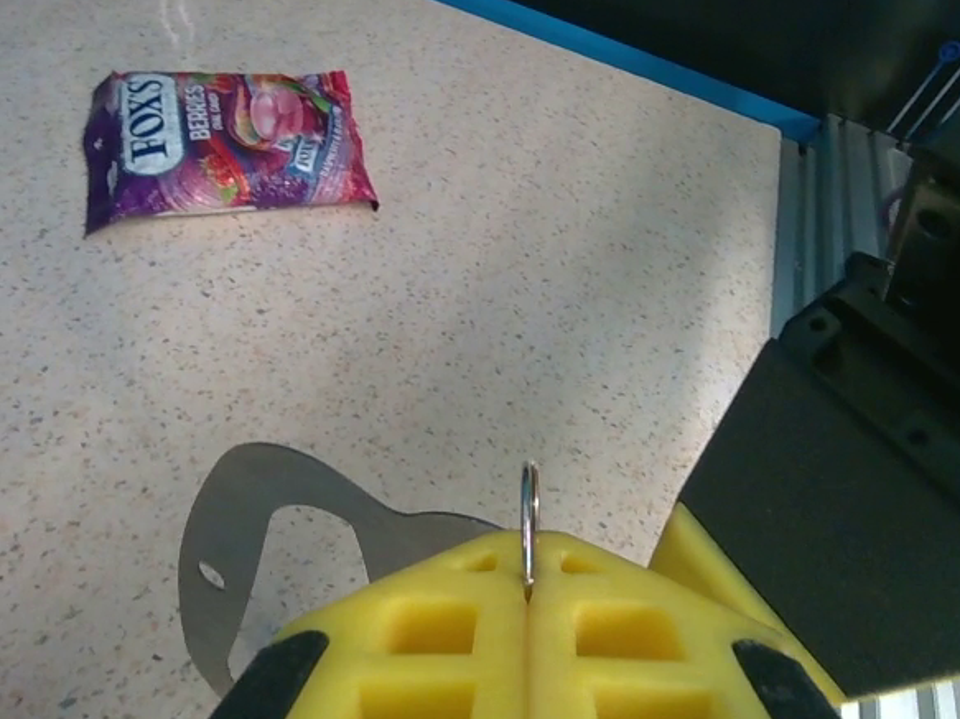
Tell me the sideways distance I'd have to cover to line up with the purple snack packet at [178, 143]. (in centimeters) 21 cm to the left
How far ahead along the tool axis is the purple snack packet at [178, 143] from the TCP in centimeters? 31 cm
